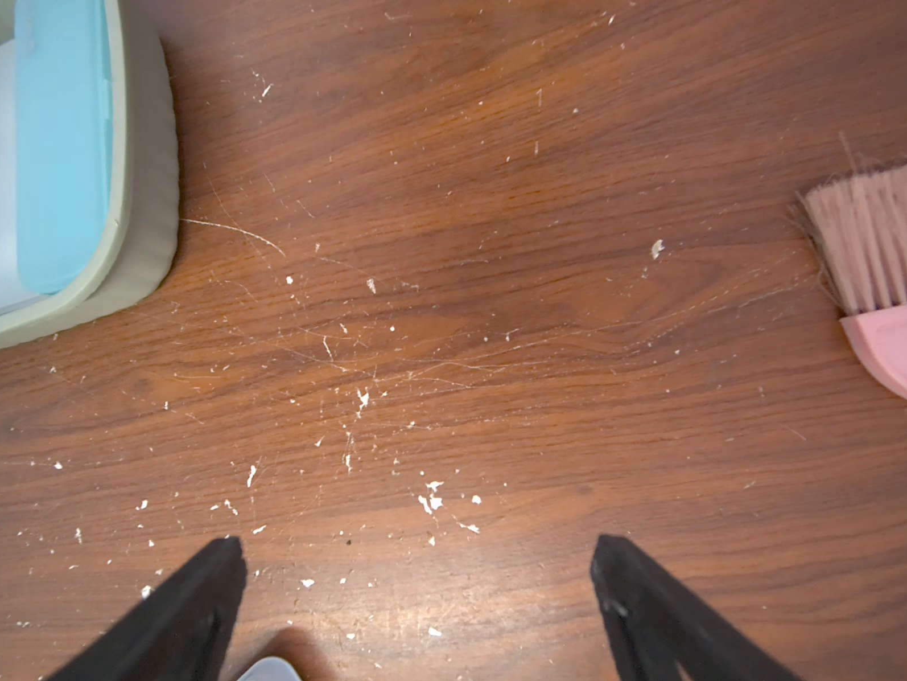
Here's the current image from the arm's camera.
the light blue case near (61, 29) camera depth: 26.4 centimetres
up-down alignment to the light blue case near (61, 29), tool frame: 15.1 centimetres up
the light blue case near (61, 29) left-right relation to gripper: Left
